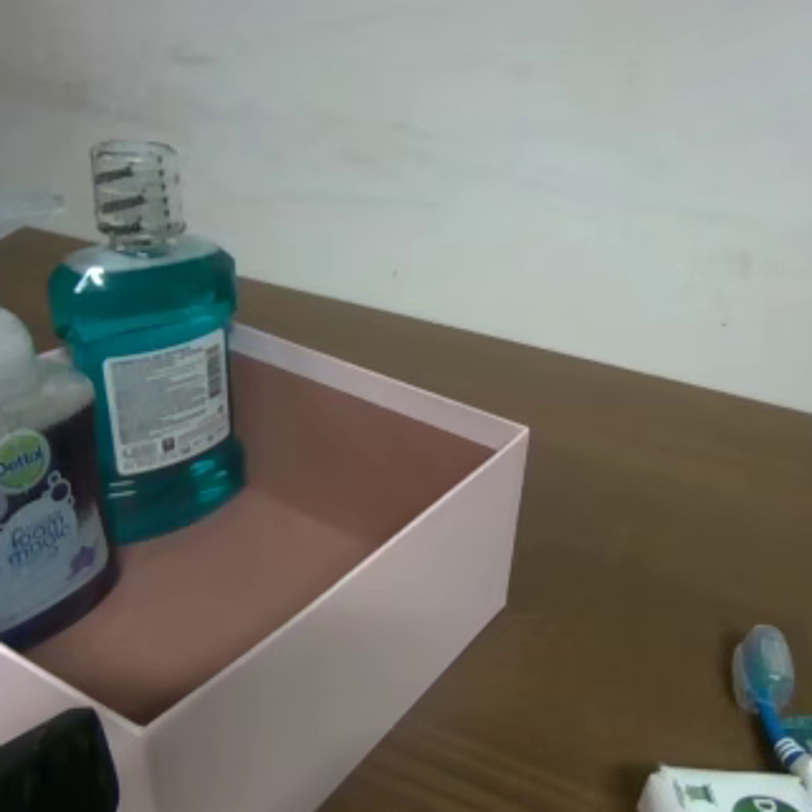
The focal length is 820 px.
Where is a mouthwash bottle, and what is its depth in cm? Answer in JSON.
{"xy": [140, 292], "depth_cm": 32.5}
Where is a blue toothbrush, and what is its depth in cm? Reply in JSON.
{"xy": [762, 666], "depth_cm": 33.1}
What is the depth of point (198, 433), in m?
0.378
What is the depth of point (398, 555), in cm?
26.0
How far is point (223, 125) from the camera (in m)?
0.659
